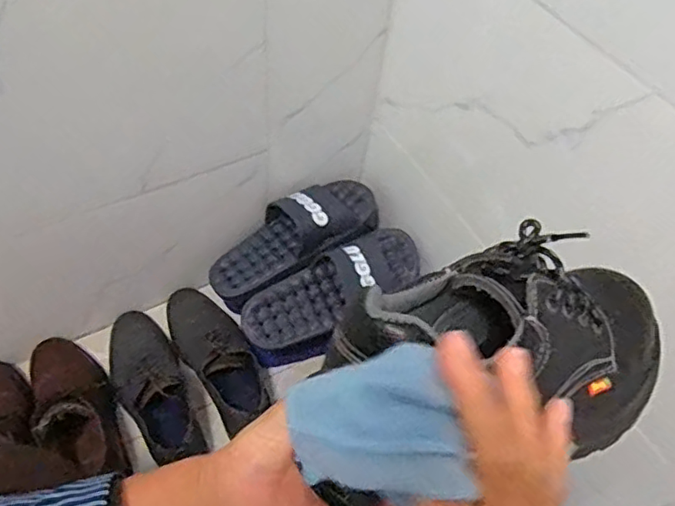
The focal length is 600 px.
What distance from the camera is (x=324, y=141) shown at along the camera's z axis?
88.1cm

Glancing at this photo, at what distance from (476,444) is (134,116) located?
0.57 m

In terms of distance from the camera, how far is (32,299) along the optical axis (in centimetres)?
83.6

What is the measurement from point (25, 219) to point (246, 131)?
0.988ft

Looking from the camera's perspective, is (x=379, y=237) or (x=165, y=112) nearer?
(x=165, y=112)

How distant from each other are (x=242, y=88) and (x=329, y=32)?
125 mm

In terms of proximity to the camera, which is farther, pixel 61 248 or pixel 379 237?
pixel 379 237

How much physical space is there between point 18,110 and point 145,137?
14.9 cm

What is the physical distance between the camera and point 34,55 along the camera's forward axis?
22.10 inches

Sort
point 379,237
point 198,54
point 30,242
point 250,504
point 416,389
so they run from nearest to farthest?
point 416,389, point 250,504, point 198,54, point 30,242, point 379,237

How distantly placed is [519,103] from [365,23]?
0.24 metres

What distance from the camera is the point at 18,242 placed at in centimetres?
73.9

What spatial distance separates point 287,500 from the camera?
1.138ft

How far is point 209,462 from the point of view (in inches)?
14.02

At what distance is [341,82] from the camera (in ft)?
2.64

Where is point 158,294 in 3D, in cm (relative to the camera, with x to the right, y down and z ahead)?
(-29.5, 6.7, 95.9)

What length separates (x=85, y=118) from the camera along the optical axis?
65.3 centimetres

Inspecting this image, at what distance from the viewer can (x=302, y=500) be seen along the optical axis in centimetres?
34.6

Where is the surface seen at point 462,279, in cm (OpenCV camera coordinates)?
(7.4, 1.5, 36.7)

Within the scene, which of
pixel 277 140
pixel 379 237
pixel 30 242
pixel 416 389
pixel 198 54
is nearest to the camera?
pixel 416 389

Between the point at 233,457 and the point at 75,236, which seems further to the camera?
the point at 75,236

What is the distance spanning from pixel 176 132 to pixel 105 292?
0.32m

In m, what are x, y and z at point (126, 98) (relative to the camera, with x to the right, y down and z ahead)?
(-0.240, -0.175, 0.657)
